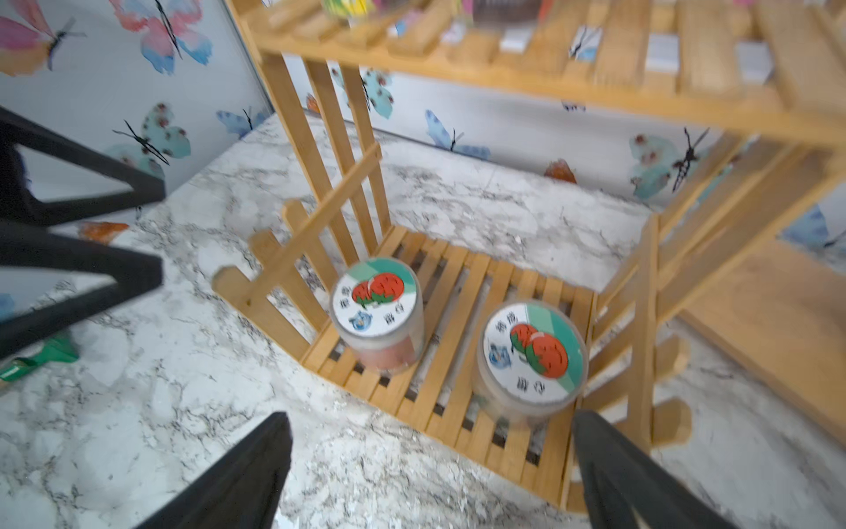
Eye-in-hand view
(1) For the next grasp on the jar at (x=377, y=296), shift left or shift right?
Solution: left
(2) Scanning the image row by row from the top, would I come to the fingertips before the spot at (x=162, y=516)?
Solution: yes
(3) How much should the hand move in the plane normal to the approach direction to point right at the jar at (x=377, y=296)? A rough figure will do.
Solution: 0.04 meters to the left / 0.06 meters down
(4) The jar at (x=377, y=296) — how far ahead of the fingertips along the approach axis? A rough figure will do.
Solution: 0.16 meters
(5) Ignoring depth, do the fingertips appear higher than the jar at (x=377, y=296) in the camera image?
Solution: no
